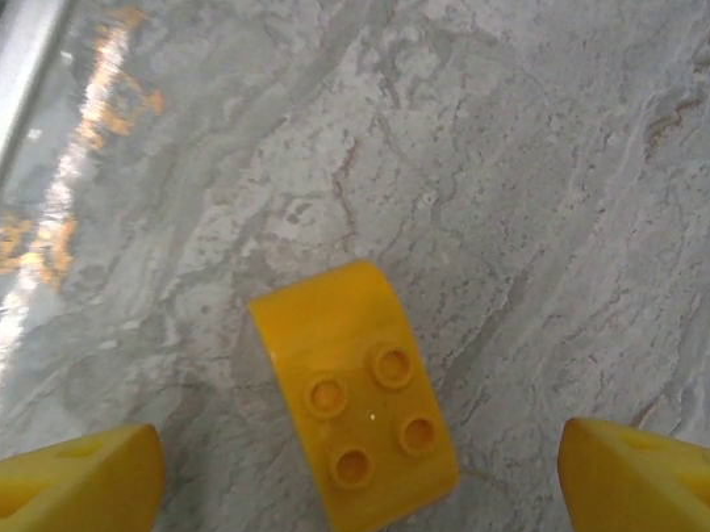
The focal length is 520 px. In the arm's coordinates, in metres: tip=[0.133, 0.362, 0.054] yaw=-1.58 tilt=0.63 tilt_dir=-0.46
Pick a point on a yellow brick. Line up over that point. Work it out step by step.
Yellow brick: pixel (355, 417)
Going straight down, the gripper lands at: (339, 428)
Offset right in the image ≈ 0.004 m
Offset up in the image ≈ 0.002 m
Image right, in the arm's axes = (cos(yaw), sin(yaw)) = (cos(-1.58), sin(-1.58)) = (-0.009, -1.000)
Image up, in the arm's axes = (-sin(yaw), cos(yaw)) = (1.000, -0.009)
Move = offset right × image right + offset up × image up = 0.004 × (-0.009, -1.000) + 0.002 × (1.000, -0.009) = (0.002, -0.004) m
New position = tip + move = (0.133, 0.362) + (0.002, -0.004) = (0.135, 0.358) m
Distance to move = √(0.002² + (-0.004)²) = 0.004 m
Lined up to begin with (within 0.02 m)? 0.004 < 0.02, so yes
